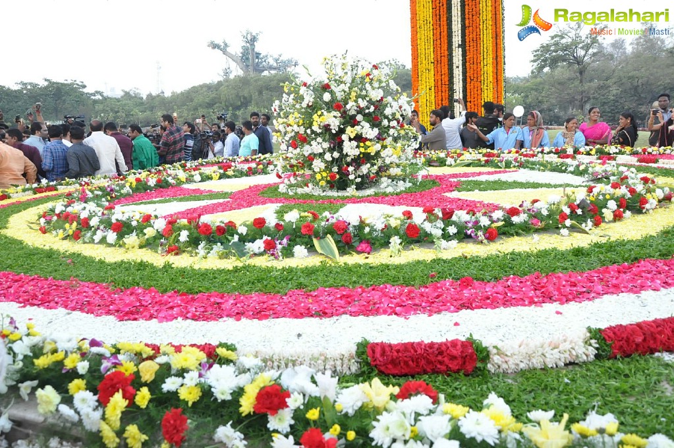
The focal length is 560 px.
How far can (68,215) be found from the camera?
5914 millimetres

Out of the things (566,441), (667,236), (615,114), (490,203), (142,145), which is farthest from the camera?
(615,114)

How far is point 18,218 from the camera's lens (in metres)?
7.29

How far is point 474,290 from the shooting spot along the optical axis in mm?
3439

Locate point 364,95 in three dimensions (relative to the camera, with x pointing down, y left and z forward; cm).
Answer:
(-169, -36, 732)

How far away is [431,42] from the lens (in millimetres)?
17375

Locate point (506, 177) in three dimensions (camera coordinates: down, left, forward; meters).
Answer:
(-0.72, -2.63, 8.62)

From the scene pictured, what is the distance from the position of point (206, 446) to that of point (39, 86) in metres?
35.7

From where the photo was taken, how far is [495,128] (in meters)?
12.0

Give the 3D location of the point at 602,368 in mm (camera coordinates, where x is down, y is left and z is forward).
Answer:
(656, -1204, 2518)

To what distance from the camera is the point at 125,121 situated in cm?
3569

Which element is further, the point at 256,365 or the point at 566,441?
the point at 256,365

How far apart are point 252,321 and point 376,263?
4.27 feet

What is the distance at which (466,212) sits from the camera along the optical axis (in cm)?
502

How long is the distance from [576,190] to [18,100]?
32.2 meters

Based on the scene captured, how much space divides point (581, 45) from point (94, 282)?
1376 inches

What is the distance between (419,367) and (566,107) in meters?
32.1

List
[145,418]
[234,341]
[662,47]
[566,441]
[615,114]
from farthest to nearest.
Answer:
1. [662,47]
2. [615,114]
3. [234,341]
4. [145,418]
5. [566,441]

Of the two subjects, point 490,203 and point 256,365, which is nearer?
point 256,365

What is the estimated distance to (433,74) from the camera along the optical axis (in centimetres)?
1745

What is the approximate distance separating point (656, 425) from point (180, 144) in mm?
11812

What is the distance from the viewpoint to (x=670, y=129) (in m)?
11.0

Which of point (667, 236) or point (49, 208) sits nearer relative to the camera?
point (667, 236)
